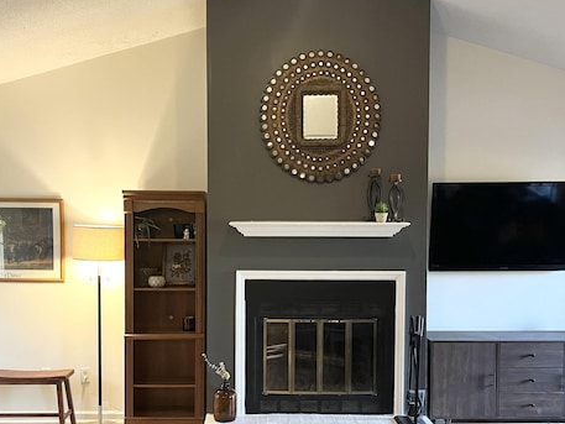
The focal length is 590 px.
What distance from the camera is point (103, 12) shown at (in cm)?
385

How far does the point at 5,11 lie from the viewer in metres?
3.46

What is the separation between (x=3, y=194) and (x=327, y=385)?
286 centimetres

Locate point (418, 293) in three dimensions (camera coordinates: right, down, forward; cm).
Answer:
(94, 56, 404)

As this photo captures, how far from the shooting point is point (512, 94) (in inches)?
180

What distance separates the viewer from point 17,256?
4.57 metres

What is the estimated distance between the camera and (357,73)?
407cm

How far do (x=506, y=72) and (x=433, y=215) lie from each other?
4.18 ft

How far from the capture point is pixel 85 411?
458 centimetres

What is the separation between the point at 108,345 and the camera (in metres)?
4.59

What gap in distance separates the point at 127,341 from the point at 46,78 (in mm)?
2121

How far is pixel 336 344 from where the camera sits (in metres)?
4.04

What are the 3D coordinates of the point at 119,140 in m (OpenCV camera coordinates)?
(-1.26, -0.55, 4.61)

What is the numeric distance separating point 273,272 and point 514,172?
2.05 m

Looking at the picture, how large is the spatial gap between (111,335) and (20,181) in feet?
4.55

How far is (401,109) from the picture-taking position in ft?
13.3

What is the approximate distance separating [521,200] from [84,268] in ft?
11.0

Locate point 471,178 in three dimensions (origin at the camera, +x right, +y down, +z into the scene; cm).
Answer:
(146, -25, 454)
